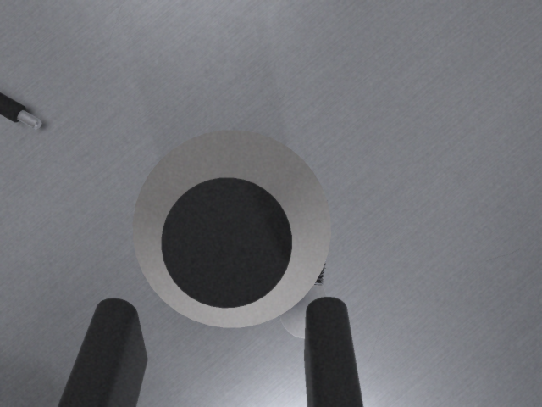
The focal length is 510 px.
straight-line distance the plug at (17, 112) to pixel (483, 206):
241 millimetres.
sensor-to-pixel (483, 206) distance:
269 millimetres.
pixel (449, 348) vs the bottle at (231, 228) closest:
The bottle at (231, 228).
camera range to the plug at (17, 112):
249 millimetres.
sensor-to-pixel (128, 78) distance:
259 millimetres.
